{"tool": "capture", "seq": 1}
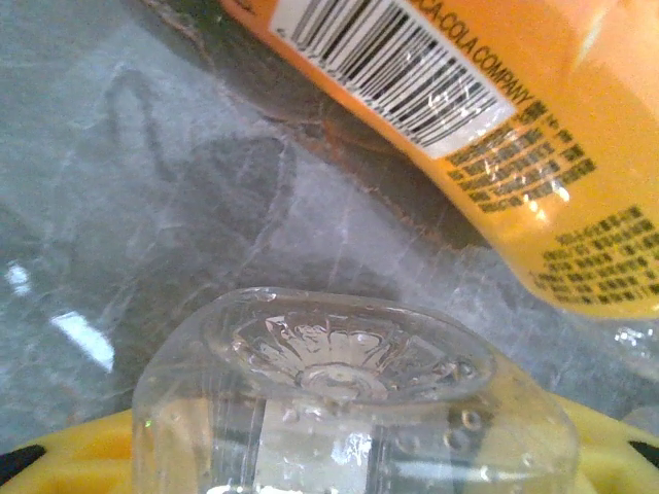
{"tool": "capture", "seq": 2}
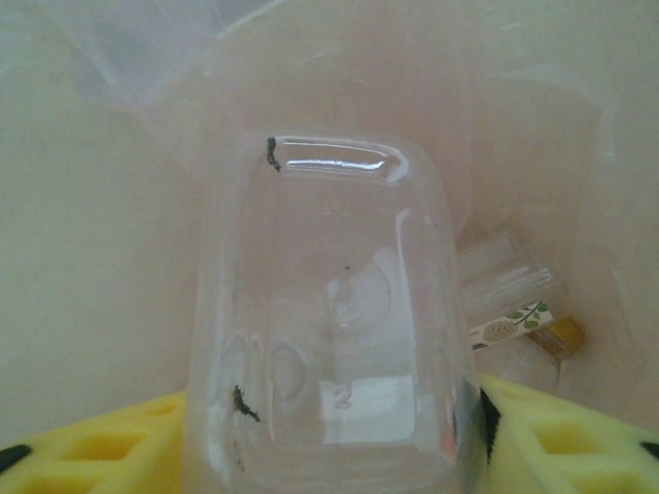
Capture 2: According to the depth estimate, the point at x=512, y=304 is 24 centimeters from the camera.
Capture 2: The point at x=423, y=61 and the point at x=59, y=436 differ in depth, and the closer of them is the point at x=59, y=436.
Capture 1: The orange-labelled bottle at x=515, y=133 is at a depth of 5 centimeters.
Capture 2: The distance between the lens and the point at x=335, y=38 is 14 centimeters.
